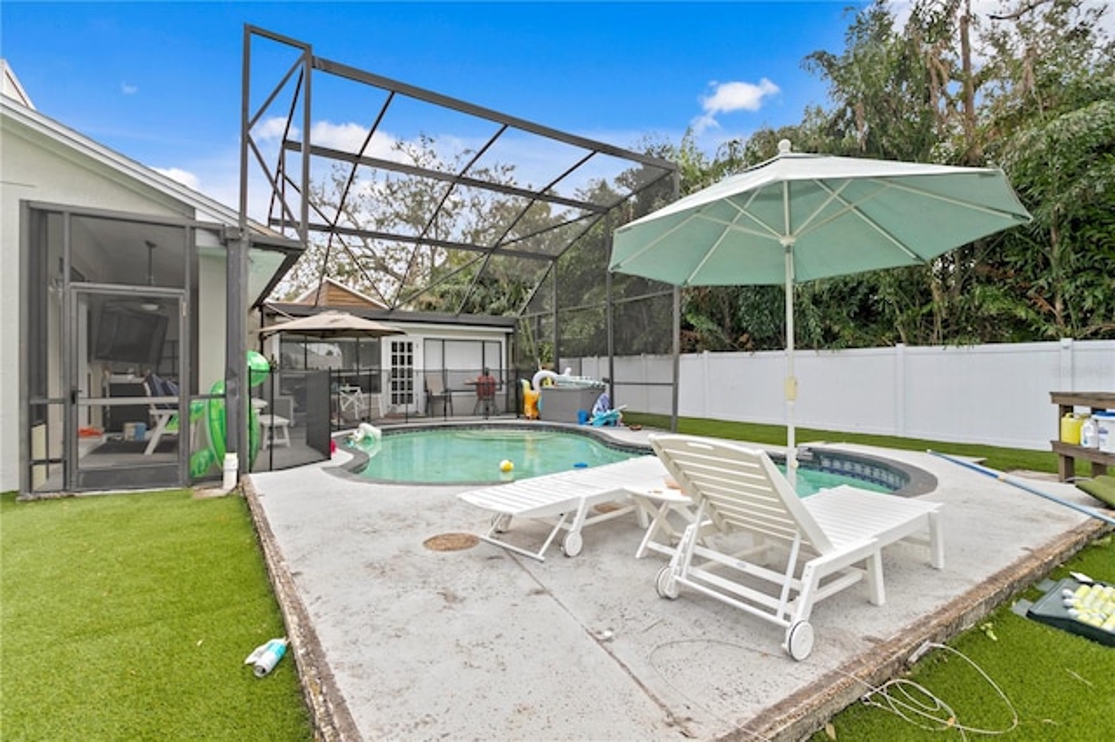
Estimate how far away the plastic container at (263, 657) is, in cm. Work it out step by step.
Opposite edges: (285, 638), (253, 673)
True span ≈ 20.5 cm
Span in the image = √((285 − 253)² + (673 − 638)²) = 47 px
Focal length ≈ 550 px
Distance from the camera = focal length × true span ÷ span in the image = 550 × 20.5 ÷ 47 = 239.9 cm
